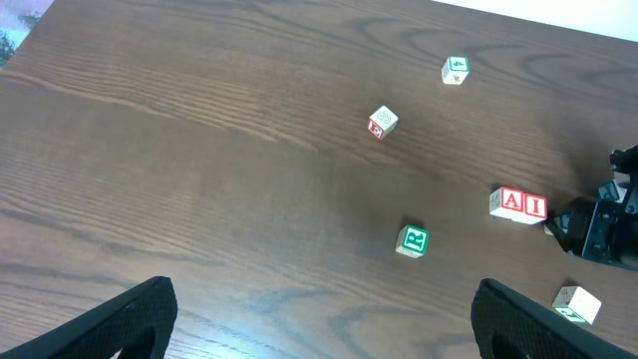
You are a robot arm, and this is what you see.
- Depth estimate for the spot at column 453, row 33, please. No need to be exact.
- 555 mm
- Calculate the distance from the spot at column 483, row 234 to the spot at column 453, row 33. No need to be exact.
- 349 mm
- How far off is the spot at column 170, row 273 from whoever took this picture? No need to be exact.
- 400 mm
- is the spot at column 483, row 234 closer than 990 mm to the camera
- yes
